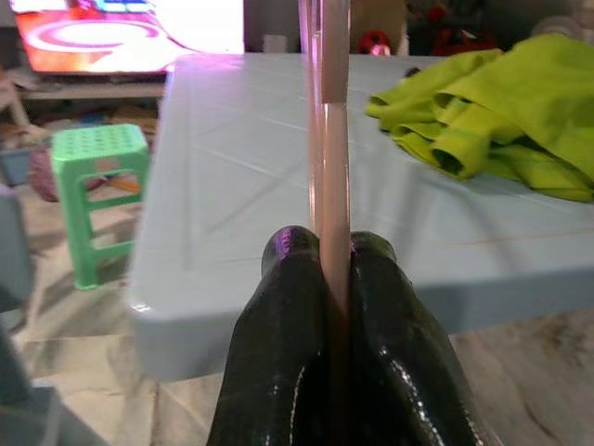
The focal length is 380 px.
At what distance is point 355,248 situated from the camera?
0.08 meters

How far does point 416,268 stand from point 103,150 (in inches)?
41.34

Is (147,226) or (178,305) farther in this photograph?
(147,226)

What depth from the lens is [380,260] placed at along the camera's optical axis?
75 millimetres

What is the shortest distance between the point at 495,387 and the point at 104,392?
0.96 metres

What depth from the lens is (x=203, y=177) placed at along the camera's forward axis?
0.30 metres

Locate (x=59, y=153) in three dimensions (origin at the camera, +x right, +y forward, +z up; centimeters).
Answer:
(-65.0, 100.8, 18.6)

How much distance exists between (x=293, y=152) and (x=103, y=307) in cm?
99.7

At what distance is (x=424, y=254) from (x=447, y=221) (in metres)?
0.05

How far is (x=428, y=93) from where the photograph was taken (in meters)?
0.41

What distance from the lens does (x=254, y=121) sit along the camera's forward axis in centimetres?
43.5

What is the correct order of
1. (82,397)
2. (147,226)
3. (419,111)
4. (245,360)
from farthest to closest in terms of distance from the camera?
(82,397) > (419,111) > (147,226) > (245,360)

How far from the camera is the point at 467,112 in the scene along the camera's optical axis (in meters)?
0.32

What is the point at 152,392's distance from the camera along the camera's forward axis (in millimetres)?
891

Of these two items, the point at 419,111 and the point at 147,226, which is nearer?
the point at 147,226

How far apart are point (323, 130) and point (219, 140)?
307 mm

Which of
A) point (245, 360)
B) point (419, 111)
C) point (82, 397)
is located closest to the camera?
point (245, 360)

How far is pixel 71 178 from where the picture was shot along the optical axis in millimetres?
1006

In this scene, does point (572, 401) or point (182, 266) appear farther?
point (572, 401)

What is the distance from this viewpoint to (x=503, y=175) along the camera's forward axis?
1.070ft

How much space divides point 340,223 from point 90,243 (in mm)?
1223

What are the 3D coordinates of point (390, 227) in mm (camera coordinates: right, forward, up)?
(61, 258, -3)

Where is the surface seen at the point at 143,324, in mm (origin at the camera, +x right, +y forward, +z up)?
(-73, 174, -47)
